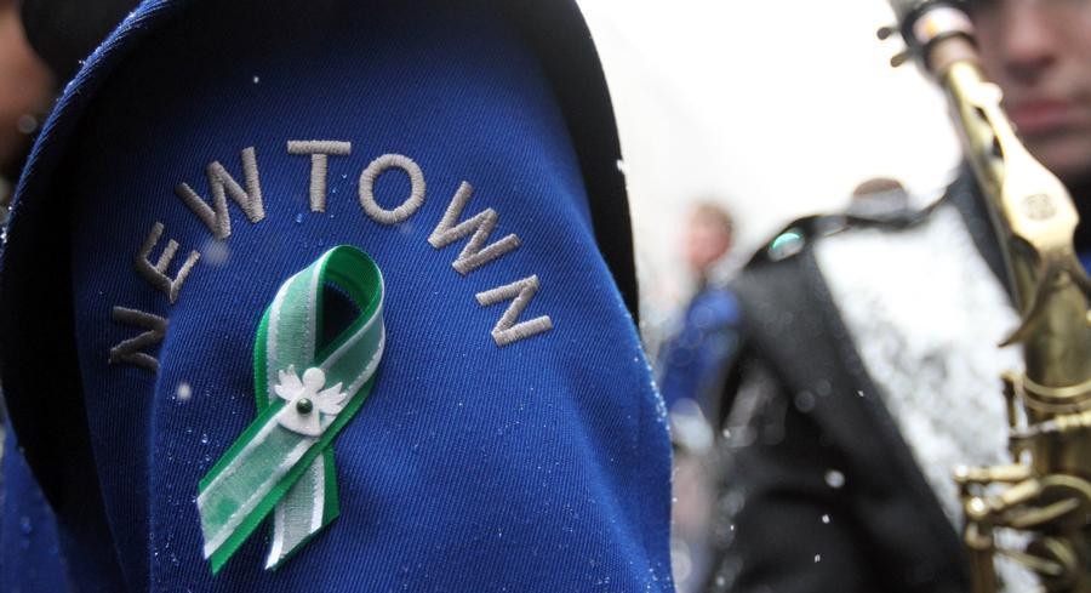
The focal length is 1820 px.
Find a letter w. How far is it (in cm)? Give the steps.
Position in the image: (468, 227)
Endpoints: (447, 206), (492, 260)
Size in the image = √((492 - 447)² + (260 - 206)²) = 70 px
Actual size ≈ 1.7 cm
Distance from the camera = focal length · actual size / size in the image = 1820 · 1.7 / 70 = 44.2 cm
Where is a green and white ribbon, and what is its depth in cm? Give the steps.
Position in the image: (297, 412)
Endpoints: (217, 570), (358, 250)
Size in the image = √((358 - 217)² + (570 - 250)²) = 350 px
Actual size ≈ 8.1 cm
Distance from the camera = focal length · actual size / size in the image = 1820 · 8.1 / 350 = 42.1 cm
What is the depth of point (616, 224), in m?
0.52
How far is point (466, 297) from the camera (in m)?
0.45
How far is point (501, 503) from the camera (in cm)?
42.8
